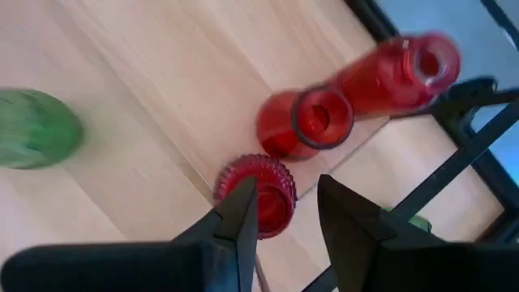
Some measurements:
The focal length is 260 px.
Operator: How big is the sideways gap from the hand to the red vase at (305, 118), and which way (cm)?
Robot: 2.1 centimetres to the right
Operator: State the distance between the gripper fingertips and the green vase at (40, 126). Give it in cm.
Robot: approximately 22.8 centimetres
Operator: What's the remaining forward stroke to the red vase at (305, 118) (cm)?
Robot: approximately 8.2 centimetres
